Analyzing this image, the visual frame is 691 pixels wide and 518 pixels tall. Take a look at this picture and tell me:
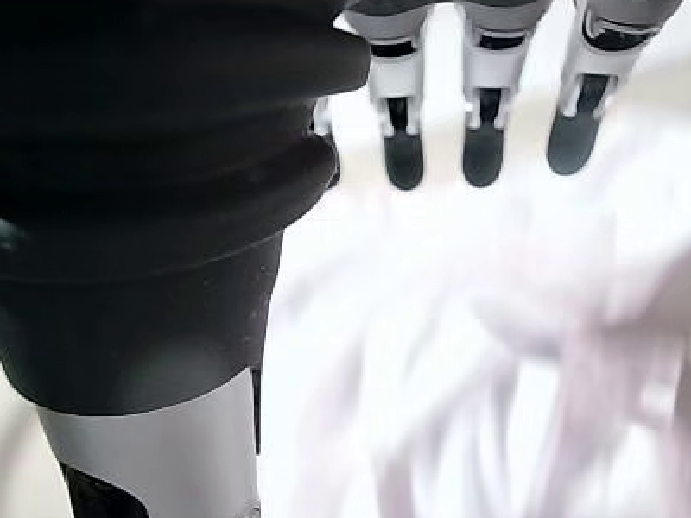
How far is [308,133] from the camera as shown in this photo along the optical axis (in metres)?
0.071

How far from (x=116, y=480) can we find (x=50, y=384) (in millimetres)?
17

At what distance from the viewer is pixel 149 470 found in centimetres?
7.6

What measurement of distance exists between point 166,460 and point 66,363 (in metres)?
0.020

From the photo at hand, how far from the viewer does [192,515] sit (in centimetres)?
8.3

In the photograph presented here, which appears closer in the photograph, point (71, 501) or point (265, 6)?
point (265, 6)

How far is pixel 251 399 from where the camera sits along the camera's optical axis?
83mm

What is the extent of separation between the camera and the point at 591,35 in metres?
0.132

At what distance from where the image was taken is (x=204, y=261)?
6.4cm

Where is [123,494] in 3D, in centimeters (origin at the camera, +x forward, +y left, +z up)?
(7.8, 3.2, -3.4)

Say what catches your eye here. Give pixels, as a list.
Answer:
- white cloth (529, 432)

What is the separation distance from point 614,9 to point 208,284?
0.319 ft

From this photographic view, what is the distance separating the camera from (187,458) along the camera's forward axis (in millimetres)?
78

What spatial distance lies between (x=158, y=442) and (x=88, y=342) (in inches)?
0.71

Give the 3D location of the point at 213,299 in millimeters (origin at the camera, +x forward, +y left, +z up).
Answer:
(69, 16, -5)

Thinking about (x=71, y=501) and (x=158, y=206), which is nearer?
(x=158, y=206)

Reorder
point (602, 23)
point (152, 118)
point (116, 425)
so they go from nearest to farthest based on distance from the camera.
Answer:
point (152, 118) → point (116, 425) → point (602, 23)

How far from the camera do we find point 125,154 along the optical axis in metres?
0.055
